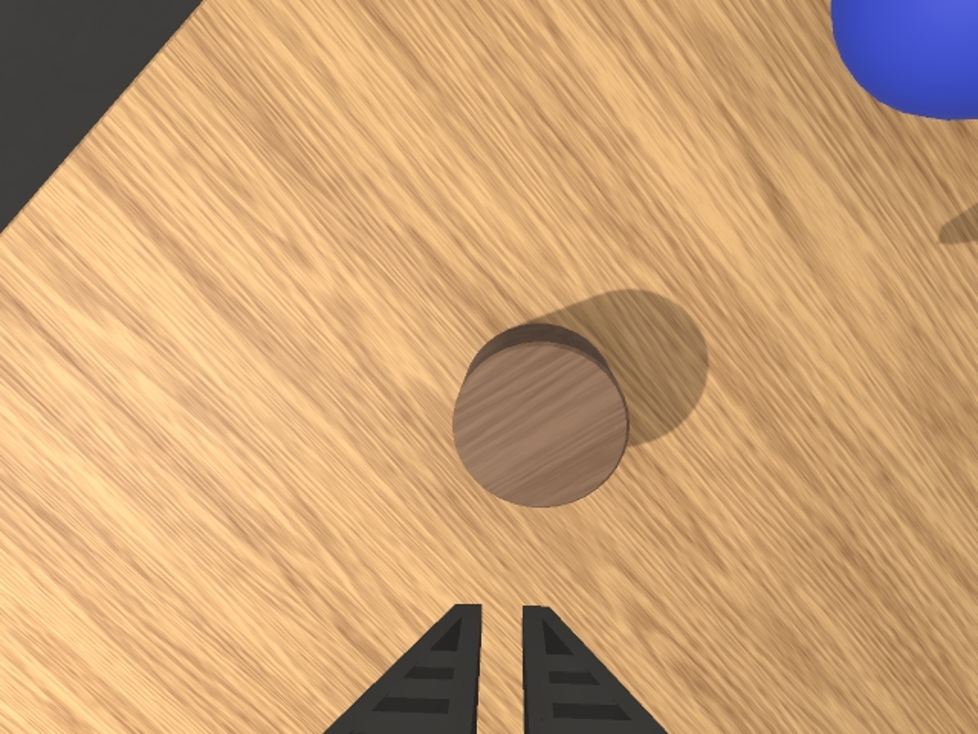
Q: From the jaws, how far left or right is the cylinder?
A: 10 mm right to line up with the cylinder.
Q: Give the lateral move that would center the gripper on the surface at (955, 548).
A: 160 mm right, roughly.
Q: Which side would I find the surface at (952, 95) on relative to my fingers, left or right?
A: Hmm, right.
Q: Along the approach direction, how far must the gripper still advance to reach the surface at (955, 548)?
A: It's 113 mm.
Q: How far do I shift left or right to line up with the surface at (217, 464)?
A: Maybe 107 mm left.
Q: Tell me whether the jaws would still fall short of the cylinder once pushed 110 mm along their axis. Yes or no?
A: no
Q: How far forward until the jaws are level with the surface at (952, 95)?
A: That'd be 77 mm.
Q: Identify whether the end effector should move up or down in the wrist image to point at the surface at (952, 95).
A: In the picture, up.
